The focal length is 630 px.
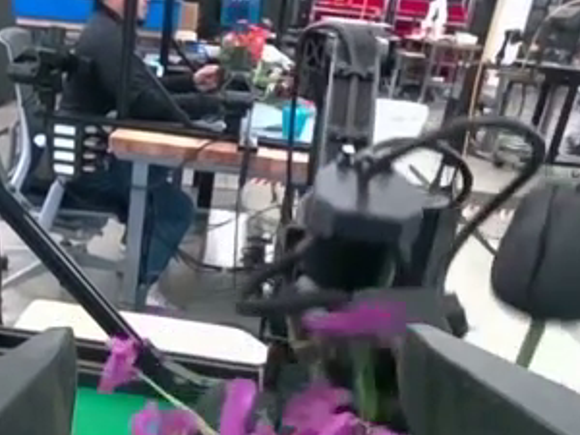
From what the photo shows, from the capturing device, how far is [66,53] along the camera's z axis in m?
2.038

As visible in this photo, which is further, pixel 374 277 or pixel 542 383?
pixel 374 277

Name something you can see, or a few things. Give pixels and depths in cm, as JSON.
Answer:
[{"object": "seated person", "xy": [109, 86], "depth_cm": 204.7}]

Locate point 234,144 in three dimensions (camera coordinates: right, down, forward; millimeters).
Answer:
(-176, -226, 1959)

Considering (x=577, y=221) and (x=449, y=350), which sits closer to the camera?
(x=449, y=350)

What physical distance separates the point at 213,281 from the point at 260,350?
188.1 cm

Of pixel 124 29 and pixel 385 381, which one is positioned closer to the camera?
pixel 385 381

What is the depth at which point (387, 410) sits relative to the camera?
0.317 m

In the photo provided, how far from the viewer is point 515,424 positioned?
8.1 centimetres

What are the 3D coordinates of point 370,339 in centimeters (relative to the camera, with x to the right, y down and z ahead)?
(3.9, 6.1, 32.2)

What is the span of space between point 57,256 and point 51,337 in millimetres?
581

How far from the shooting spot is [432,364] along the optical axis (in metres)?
0.100

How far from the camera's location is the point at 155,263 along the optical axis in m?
2.312

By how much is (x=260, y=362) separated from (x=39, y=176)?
1.681m

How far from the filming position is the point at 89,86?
6.703 ft

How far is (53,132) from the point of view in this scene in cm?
201.4

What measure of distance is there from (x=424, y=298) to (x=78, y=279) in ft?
1.417

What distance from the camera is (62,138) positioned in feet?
6.644
